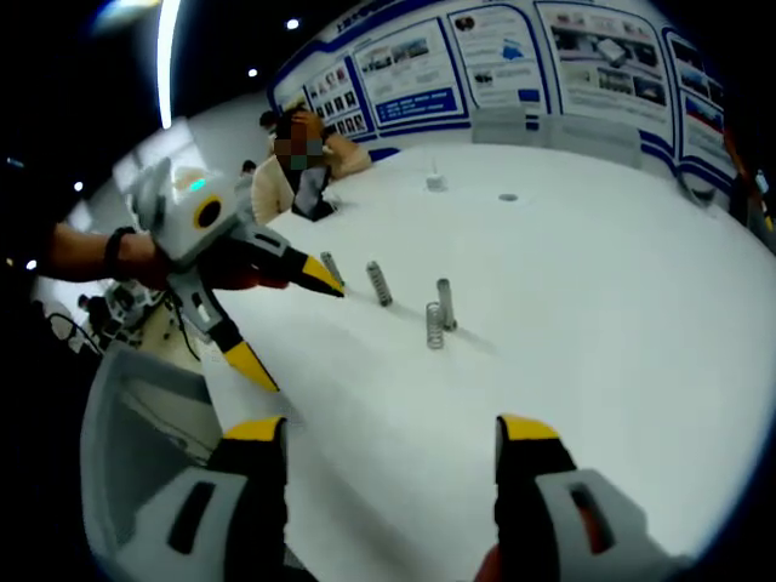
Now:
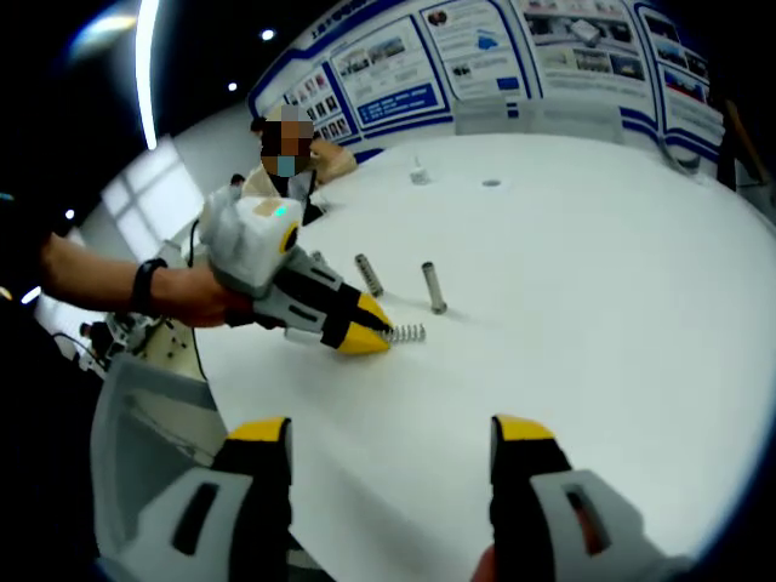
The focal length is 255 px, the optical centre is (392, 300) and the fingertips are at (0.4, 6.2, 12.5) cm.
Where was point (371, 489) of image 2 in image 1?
[366, 494]
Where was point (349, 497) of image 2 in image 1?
[343, 500]
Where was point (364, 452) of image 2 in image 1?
[362, 455]
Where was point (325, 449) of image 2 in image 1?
[321, 450]
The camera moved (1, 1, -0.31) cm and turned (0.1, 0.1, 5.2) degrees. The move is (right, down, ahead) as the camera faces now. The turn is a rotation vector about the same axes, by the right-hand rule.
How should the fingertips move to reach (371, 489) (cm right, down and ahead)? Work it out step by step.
Same point in image 1: (366, 494)
Lens distortion: too large to triangulate
Estimated depth ≈ 15.2 cm
Right of the camera ≈ -1.5 cm
Down from the camera ≈ 14.1 cm
Offset = (right, down, depth) - fingertips = (-1.5, 14.1, 15.2) - (0.4, 6.2, 12.5) = (-1.9, 7.9, 2.7) cm
Between the fingers? no
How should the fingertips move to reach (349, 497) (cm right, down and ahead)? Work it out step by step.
Same point in image 1: (343, 500)
Lens distortion: too large to triangulate
Estimated depth ≈ 15.0 cm
Right of the camera ≈ -3.2 cm
Down from the camera ≈ 15.1 cm
Offset = (right, down, depth) - fingertips = (-3.2, 15.1, 15.0) - (0.4, 6.2, 12.5) = (-3.6, 8.9, 2.5) cm
Between the fingers? no
